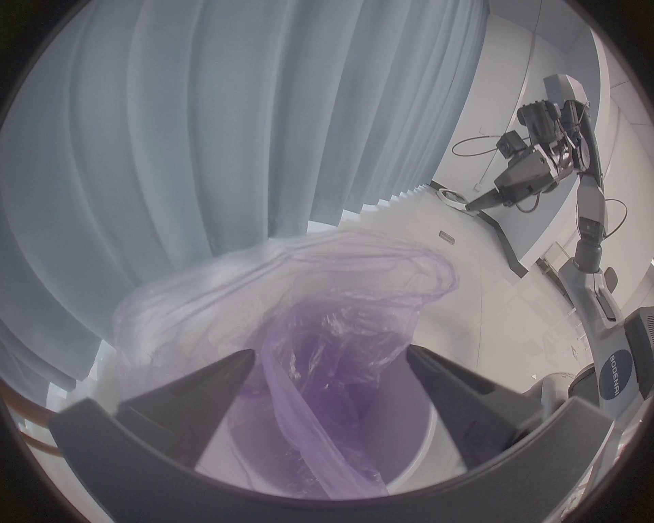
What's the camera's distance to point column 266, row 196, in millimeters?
330 mm
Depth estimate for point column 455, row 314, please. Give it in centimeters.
54 cm
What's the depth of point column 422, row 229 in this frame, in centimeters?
98 cm
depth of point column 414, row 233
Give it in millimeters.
914 mm
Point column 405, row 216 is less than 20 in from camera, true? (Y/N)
N
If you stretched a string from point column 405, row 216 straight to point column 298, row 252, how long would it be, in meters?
0.78 m
